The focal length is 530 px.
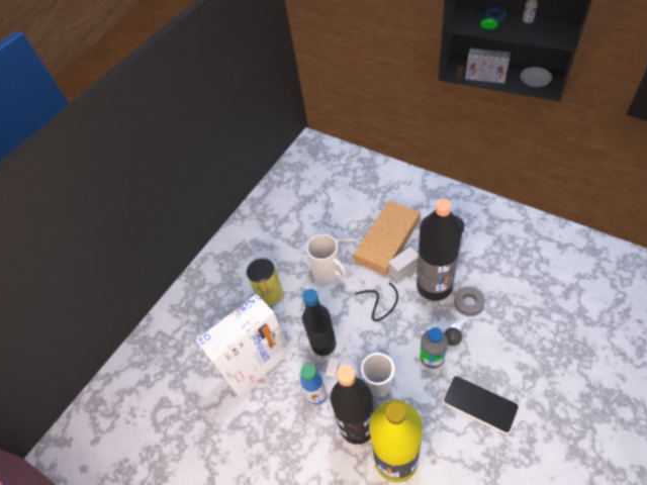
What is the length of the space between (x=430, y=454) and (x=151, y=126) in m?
0.877

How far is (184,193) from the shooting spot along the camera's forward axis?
1.265 meters

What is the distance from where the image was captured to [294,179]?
152.2 centimetres

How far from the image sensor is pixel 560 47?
2.449 metres

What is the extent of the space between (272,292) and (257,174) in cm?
41.4

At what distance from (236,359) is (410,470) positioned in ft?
1.306

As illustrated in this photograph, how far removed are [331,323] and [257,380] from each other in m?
0.225

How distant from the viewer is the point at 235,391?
1145 millimetres

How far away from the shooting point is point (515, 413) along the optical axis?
1.069 m

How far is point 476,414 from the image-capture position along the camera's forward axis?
1.077 m

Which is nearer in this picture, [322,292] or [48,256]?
[48,256]

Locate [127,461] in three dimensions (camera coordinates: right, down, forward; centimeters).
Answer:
(-41.1, 46.0, 111.8)

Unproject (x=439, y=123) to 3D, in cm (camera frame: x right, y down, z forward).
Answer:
(59.5, -61.1, 268.2)

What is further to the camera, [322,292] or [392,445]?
[322,292]

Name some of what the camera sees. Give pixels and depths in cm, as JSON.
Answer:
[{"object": "block", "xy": [403, 264], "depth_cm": 125.5}, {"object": "bottle", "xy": [433, 348], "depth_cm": 108.1}, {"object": "mug", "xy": [328, 265], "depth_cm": 125.2}]

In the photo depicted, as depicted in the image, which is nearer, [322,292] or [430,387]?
[430,387]

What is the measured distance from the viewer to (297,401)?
3.763 ft

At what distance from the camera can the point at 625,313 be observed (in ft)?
3.842
